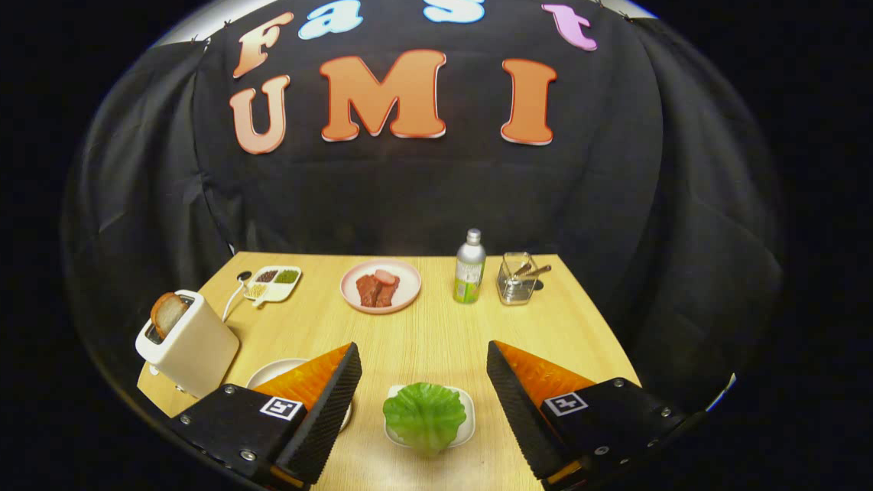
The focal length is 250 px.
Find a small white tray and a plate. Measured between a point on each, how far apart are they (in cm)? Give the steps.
Small white tray: pixel (465, 430), depth ~ 27.9 cm
Plate: pixel (407, 289), depth ~ 66.1 cm
Gap in the image plane ~ 22.1 cm
Depth gap = 66.1 - 27.9 = 38.2 cm
Straight-line distance = sqrt(gap in the image plane**2 + depth gap**2) = sqrt(22.1**2 + 38.2**2) = 44.1 cm
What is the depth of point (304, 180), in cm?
79.3
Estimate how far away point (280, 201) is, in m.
0.858
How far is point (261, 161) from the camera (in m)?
0.763
